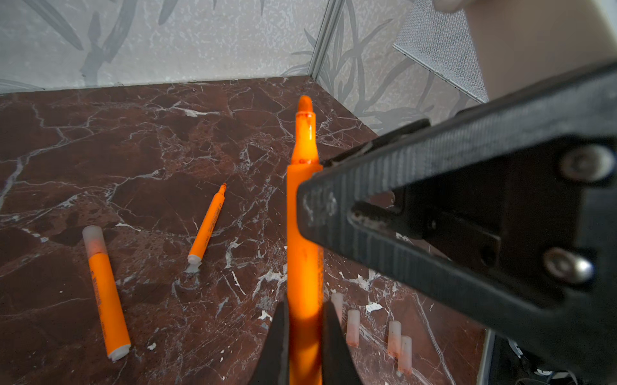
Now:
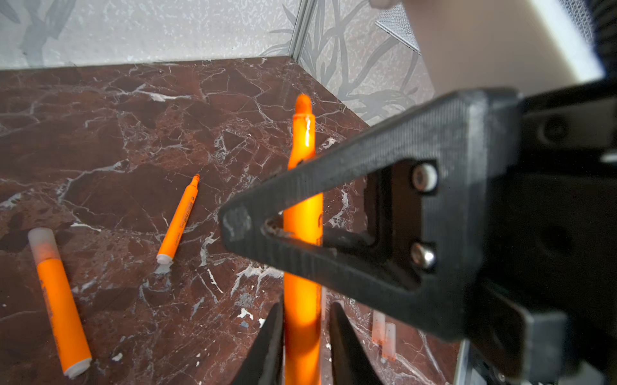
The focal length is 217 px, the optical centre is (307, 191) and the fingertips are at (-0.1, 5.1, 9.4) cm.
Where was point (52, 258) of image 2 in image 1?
[101, 253]
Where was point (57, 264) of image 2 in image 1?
[104, 258]
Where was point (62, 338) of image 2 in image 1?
[108, 324]
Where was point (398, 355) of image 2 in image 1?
[414, 370]
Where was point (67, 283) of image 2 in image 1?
[112, 276]
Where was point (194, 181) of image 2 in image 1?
[221, 189]
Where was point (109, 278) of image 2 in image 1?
[146, 274]
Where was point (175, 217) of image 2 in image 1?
[204, 221]
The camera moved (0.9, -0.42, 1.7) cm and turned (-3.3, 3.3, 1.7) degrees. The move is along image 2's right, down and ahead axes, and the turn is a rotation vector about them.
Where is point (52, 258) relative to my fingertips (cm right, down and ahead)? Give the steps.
Same point in image 1: (101, 253)
Lens distortion: small
Corrected for the turn = (101, 253) rotated by (3.3, -3.3, -1.7) degrees = (81, 249)
Parallax in x = 81 - 52 = 29 px
Pixels from centre = 81 - 307 = -226 px
Depth = (focal length * move right - pixels from centre * move ahead) / parallax = (217 * 0.9 - (-226) * 1.7) / 29 = (195.3 - (-384.2)) / 29 = 579.5 / 29 = 20.0 cm
Right of the camera ~ -23.6 cm
Down from the camera ~ 5.8 cm
Offset = (right, down, depth) - fingertips = (-23.6, 5.8, 20.0) - (-0.1, 5.1, 9.4) = (-23.5, 0.7, 10.6) cm
Would closing now pinch that exact spot? no
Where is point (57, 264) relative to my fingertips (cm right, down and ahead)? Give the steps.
Same point in image 1: (104, 258)
Lens distortion: small
Corrected for the turn = (104, 258) rotated by (3.3, -3.3, -1.7) degrees = (85, 254)
Parallax in x = 85 - 57 = 28 px
Pixels from centre = 85 - 307 = -222 px
Depth = (focal length * move right - pixels from centre * move ahead) / parallax = (217 * 0.9 - (-222) * 1.7) / 28 = (195.3 - (-377.4)) / 28 = 572.7 / 28 = 20.5 cm
Right of the camera ~ -23.8 cm
Down from the camera ~ 6.4 cm
Offset = (right, down, depth) - fingertips = (-23.8, 6.4, 20.5) - (-0.1, 5.1, 9.4) = (-23.7, 1.3, 11.1) cm
Would closing now pinch that exact spot? no
